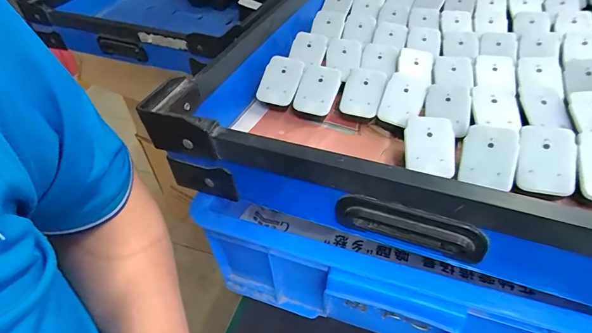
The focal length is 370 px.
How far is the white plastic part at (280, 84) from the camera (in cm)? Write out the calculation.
Edge pixels: (289, 58), (271, 104)
Actual size: about 5.9 cm
Apparent size = sqrt((289 - 271)^2 + (104 - 58)^2) = 49 px
Distance from the camera = focal length * actual size / apparent size = 370 * 5.9 / 49 = 44.6 cm
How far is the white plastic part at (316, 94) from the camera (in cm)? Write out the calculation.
Edge pixels: (326, 67), (307, 114)
Actual size: about 6.0 cm
Apparent size = sqrt((326 - 307)^2 + (114 - 67)^2) = 51 px
Distance from the camera = focal length * actual size / apparent size = 370 * 6.0 / 51 = 43.5 cm
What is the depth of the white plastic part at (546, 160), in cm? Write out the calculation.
Edge pixels: (547, 126), (547, 195)
Actual size: about 6.0 cm
Apparent size = 195 - 126 = 69 px
Distance from the camera = focal length * actual size / apparent size = 370 * 6.0 / 69 = 32.2 cm
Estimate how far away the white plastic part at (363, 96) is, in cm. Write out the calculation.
Edge pixels: (370, 69), (356, 117)
Actual size: about 5.7 cm
Apparent size = sqrt((370 - 356)^2 + (117 - 69)^2) = 50 px
Distance from the camera = focal length * actual size / apparent size = 370 * 5.7 / 50 = 42.2 cm
